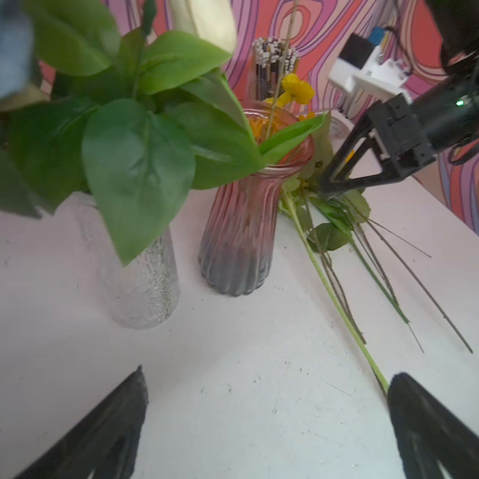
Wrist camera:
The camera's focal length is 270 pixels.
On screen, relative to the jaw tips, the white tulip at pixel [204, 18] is higher.
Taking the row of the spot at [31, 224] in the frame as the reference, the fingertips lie below it.
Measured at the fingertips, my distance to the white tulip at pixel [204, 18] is 0.154 m.
